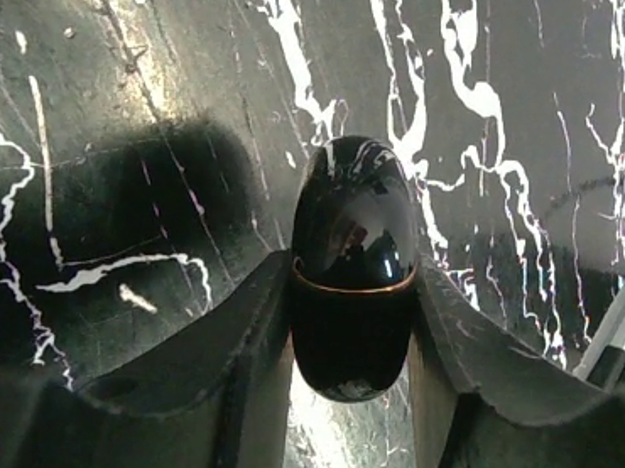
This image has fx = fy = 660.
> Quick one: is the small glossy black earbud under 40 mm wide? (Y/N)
Y
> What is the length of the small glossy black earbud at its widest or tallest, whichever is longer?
52 mm
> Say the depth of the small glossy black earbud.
116 mm
